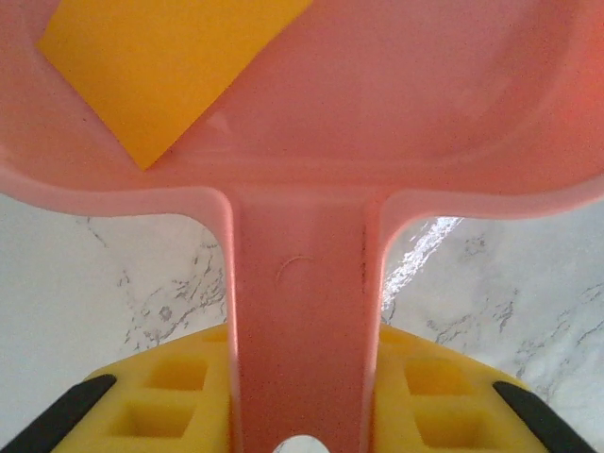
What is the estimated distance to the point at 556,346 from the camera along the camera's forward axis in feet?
0.43

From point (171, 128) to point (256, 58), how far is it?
0.03 metres

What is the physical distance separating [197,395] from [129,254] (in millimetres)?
66

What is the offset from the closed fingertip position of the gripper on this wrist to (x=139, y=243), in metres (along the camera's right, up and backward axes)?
(-0.050, 0.024, -0.016)

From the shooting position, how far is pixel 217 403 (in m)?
0.06

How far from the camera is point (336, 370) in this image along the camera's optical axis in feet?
0.21

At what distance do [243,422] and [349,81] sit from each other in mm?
76

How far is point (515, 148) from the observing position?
3.18 inches

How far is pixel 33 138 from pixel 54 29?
0.088ft

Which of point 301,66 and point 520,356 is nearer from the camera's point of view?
point 301,66

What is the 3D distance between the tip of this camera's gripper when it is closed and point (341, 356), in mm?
34

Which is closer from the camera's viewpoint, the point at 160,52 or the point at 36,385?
the point at 160,52

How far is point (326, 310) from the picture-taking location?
6.1cm

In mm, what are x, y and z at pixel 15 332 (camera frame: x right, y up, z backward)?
(-96, -36, -123)

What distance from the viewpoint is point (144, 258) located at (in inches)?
4.46

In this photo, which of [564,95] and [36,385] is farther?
[36,385]

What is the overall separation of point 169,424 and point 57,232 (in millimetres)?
79

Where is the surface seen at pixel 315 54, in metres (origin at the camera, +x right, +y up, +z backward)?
(0.004, 0.041, -0.088)

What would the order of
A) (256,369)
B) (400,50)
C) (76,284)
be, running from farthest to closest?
(76,284), (400,50), (256,369)

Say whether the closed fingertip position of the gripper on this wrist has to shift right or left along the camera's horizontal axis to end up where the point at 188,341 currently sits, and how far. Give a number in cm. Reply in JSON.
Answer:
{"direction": "left", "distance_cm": 2.4}

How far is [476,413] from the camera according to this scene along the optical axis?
0.187ft

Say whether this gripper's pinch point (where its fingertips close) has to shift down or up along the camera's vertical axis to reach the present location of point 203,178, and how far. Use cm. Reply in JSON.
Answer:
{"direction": "up", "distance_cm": 4.0}

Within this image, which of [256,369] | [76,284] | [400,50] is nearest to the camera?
[256,369]

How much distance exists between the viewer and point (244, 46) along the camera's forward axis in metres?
0.08

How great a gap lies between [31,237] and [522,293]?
0.511 ft

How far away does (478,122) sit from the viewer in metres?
0.09

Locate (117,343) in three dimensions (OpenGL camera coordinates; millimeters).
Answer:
(-63, -41, -125)
